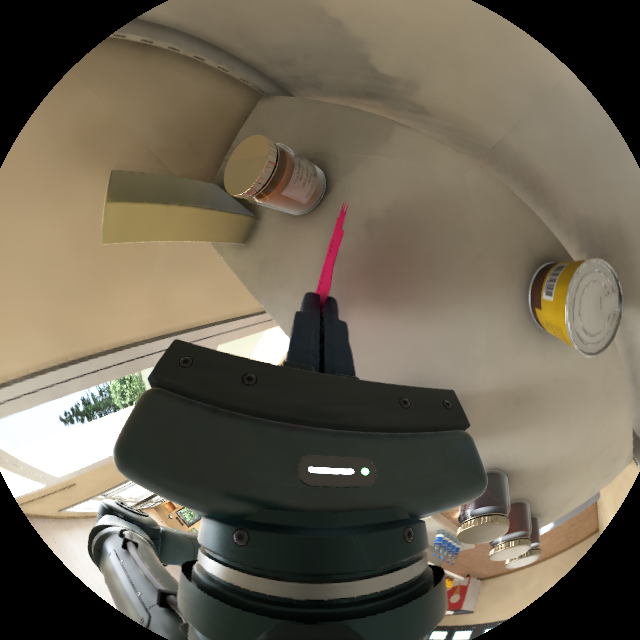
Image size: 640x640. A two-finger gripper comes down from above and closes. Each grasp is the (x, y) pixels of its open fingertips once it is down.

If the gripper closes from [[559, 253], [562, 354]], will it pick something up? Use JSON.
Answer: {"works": true}

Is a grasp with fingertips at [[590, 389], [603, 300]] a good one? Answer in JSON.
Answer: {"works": false, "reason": "finger_hits_object"}

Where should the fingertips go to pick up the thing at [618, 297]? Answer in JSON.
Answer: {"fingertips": [[566, 355], [580, 247]]}

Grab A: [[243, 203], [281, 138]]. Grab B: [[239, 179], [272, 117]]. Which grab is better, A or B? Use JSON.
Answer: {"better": "A", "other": "slips"}

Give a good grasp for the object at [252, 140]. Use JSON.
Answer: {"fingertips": [[248, 208], [285, 138]]}

